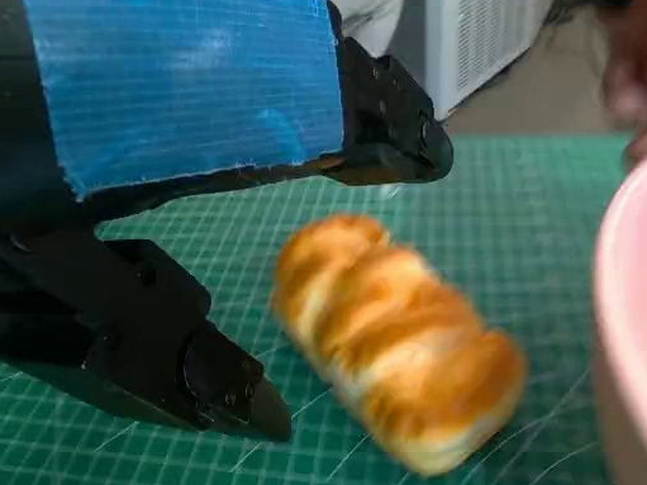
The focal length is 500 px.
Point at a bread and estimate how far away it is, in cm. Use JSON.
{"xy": [395, 338], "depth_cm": 16.0}
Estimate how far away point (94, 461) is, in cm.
19.3
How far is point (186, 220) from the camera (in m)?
0.30
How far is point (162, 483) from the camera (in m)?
0.18
